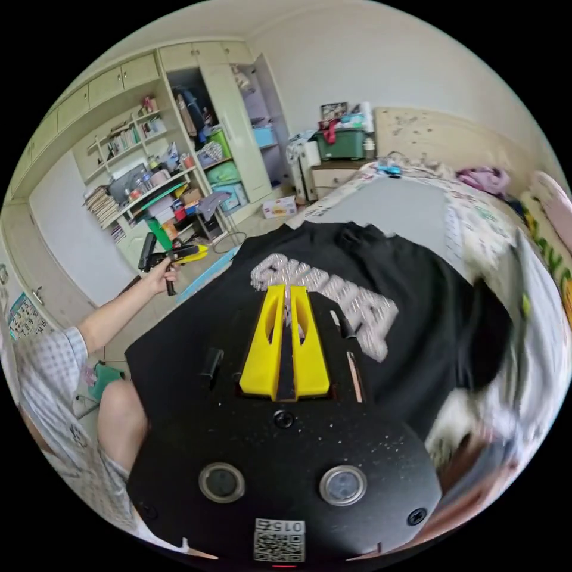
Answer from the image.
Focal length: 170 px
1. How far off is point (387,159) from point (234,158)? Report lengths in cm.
166.7 cm
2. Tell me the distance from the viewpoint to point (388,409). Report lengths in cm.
16.3 cm
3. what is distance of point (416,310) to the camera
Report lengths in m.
0.248 m
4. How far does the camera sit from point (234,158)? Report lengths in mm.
1593 mm
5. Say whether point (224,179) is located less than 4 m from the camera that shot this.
yes
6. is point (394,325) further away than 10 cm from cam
yes
